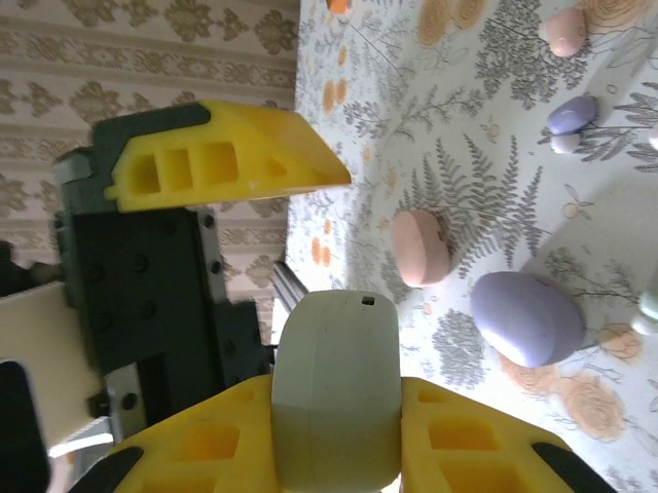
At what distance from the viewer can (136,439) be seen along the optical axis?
6.5cm

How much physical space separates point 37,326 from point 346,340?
0.342 feet

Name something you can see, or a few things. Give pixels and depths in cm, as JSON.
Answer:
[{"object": "purple earbud", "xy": [571, 115], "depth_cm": 18.7}, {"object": "pink case", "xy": [422, 247], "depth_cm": 28.3}, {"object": "pink earbud", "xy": [564, 31], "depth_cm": 19.0}, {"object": "purple case", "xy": [526, 315], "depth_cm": 19.8}]

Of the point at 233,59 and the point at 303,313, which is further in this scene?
the point at 233,59

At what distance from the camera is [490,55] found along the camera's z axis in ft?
0.819

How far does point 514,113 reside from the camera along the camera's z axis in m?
0.234

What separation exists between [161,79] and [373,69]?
0.399 metres

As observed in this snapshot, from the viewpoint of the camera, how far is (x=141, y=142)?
4.41 inches

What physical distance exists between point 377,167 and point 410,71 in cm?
9.2

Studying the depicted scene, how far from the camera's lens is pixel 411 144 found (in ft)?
1.097

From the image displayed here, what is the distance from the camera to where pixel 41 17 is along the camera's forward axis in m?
0.554

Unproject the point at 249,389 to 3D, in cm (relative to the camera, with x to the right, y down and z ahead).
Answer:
(-1.7, 3.0, 8.3)

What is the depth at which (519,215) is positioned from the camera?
233mm

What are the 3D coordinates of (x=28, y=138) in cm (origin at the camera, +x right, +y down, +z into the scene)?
(-45.0, -16.0, 58.8)

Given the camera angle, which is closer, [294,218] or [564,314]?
[564,314]

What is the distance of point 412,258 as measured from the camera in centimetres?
29.0

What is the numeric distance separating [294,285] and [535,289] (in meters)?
0.496

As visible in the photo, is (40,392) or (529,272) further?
(529,272)
